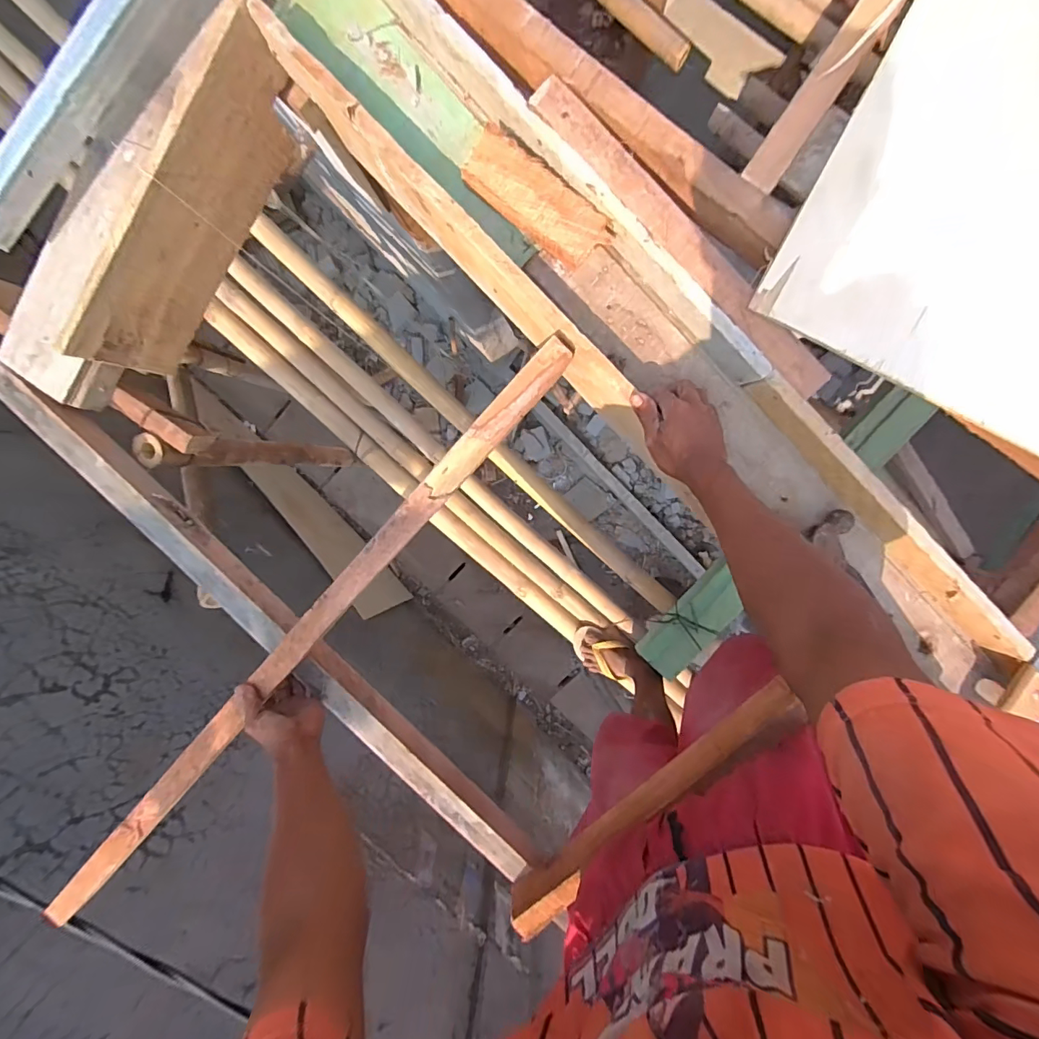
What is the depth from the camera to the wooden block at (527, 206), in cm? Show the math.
Opposite edges: (481, 131), (610, 242)
Physical size across the view ≈ 20.0 cm
Apparent size = sqrt((610 - 481)^2 + (242 - 131)^2) = 170 px
Focal length ≈ 460 px
Distance from the camera = focal length * physical size / apparent size = 460 * 20.0 / 170 = 54.1 cm
